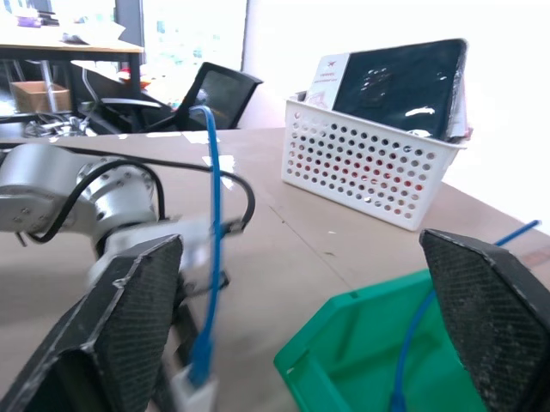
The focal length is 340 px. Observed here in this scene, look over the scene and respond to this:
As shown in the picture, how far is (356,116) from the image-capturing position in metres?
0.464

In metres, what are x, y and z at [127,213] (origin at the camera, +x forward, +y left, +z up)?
(0.247, 0.104, -0.005)

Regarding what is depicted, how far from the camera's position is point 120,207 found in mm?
249

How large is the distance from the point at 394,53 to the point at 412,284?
1.170 feet

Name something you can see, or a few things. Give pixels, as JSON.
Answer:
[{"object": "cable", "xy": [213, 258]}]

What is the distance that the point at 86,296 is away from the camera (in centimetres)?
6.6

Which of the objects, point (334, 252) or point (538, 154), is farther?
point (538, 154)

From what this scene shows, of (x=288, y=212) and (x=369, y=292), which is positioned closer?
(x=369, y=292)

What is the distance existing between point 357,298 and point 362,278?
14.2 centimetres

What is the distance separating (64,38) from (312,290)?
1644mm

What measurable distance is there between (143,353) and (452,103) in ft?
1.470

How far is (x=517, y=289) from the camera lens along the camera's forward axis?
0.064 m

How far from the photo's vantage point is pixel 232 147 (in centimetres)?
65.2

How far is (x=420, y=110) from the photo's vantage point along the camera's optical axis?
0.424 meters

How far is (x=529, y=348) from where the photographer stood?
0.199 ft

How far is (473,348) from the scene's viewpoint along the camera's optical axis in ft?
0.249

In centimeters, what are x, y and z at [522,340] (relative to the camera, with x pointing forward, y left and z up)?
(6.2, -4.7, -2.5)

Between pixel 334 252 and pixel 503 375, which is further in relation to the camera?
pixel 334 252
